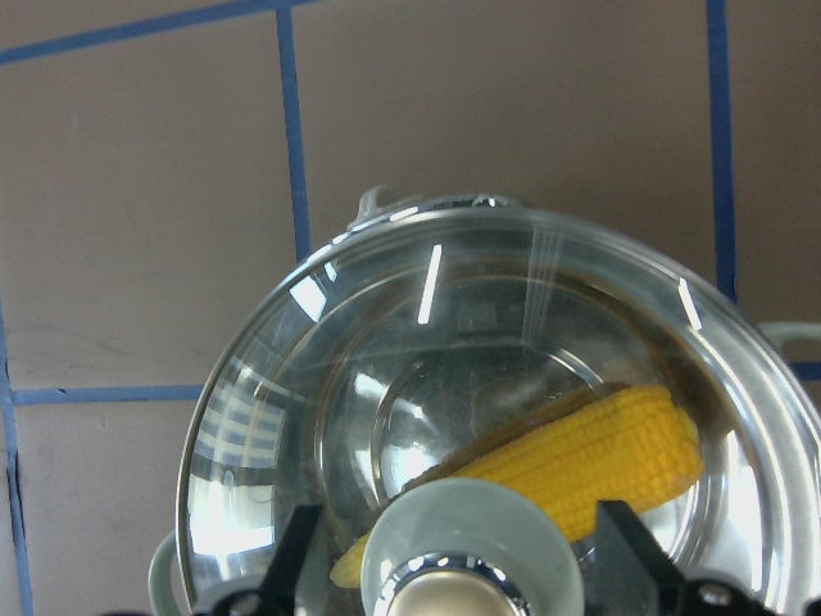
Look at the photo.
From where the picture was taken, the corn is about 238 millimeters away.
The left/right displacement of the corn relative to the tool tip is 73 millimeters to the right.
